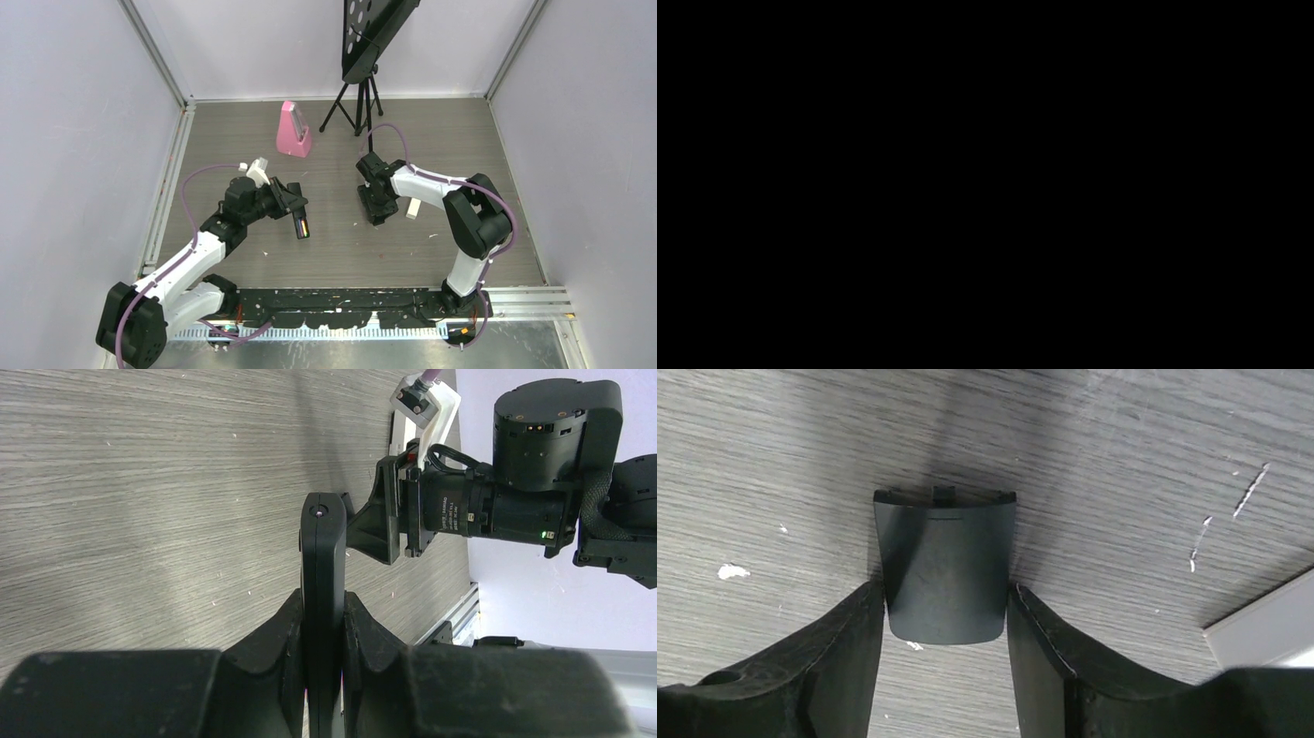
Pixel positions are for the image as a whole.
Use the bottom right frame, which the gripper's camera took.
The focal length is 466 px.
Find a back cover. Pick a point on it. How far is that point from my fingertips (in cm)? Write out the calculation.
Where the fingertips would meet: pixel (943, 590), depth ≈ 14.9 cm
Back cover: pixel (945, 563), depth ≈ 13.0 cm
Ahead = object depth − fingertip depth = 13.0 − 14.9 = -1.9 cm
Right of the fingertips ≈ 0.1 cm
Down from the fingertips ≈ -1.0 cm
Distance = √(ahead² + right² + down²) = √((-1.9)² + 0.1² + (-1.0)²) = 2.1 cm
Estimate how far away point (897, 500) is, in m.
0.126
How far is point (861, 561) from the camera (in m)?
0.143
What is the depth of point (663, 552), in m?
0.143
